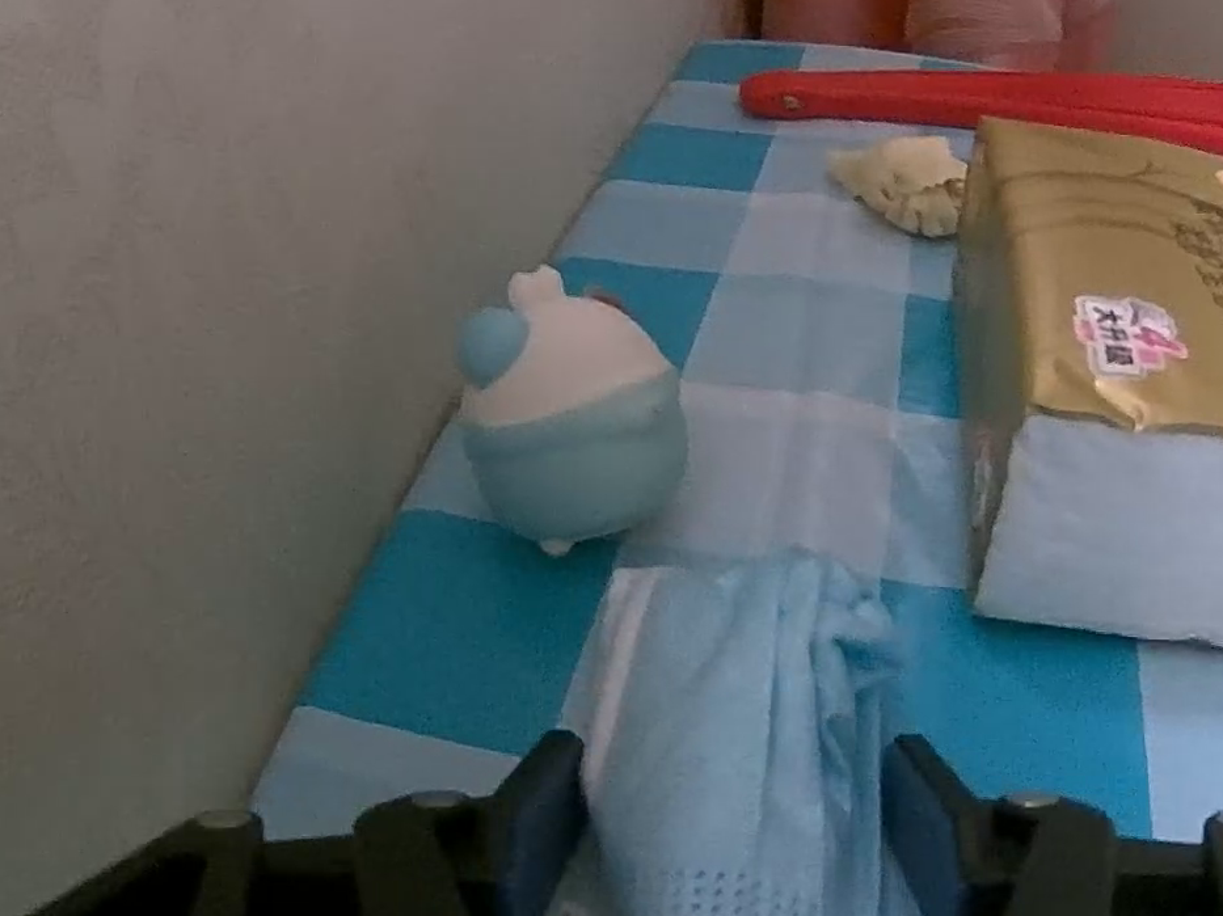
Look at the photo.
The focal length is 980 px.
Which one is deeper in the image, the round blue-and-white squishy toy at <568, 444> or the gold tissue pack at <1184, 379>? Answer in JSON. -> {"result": "round blue-and-white squishy toy"}
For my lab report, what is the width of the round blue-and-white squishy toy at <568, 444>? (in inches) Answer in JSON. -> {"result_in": 1.7}
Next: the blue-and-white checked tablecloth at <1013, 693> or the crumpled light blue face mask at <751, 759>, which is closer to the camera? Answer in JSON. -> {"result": "crumpled light blue face mask"}
